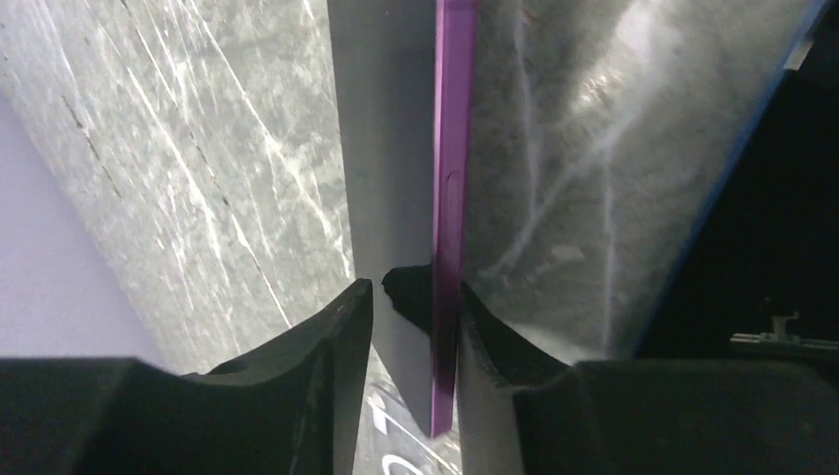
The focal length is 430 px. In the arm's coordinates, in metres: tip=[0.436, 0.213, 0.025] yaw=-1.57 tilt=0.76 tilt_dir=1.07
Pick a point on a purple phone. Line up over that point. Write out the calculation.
Purple phone: at (446, 129)
Spot straight below the gripper: (413, 287)
Offset right in the picture ≈ 0.023 m
Offset up in the picture ≈ 0.063 m
Picture right, in the arm's axes = (cos(yaw), sin(yaw)) = (cos(-1.57), sin(-1.57)) = (0.001, -1.000)
Picture up, in the arm's axes = (-sin(yaw), cos(yaw)) = (1.000, 0.001)
Move = offset right × picture right + offset up × picture up = 0.023 × (0.001, -1.000) + 0.063 × (1.000, 0.001) = (0.063, -0.023) m
Target = tip + move = (0.436, 0.213) + (0.063, -0.023) = (0.499, 0.190) m
Length of the move = √(0.063² + (-0.023)²) = 0.067 m
Lined up to begin with (within 0.02 m)? 0.067 ≥ 0.02, so no
